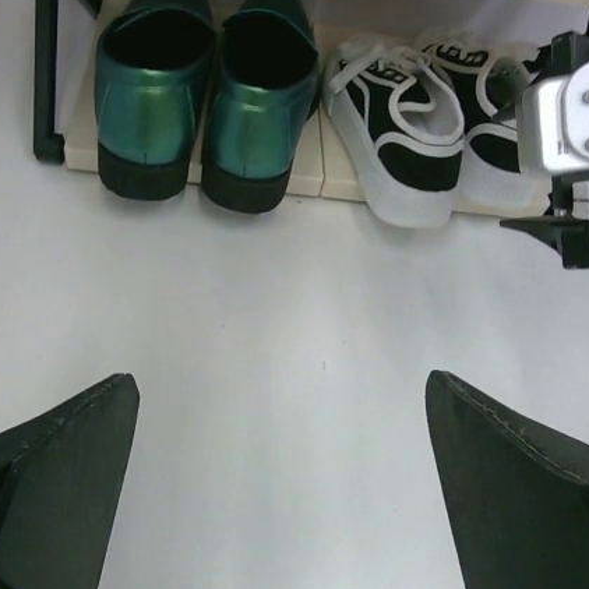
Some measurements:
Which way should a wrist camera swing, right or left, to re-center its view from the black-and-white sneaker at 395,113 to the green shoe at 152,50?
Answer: left
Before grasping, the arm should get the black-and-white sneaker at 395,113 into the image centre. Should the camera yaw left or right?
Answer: right
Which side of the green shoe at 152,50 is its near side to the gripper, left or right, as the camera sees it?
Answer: right
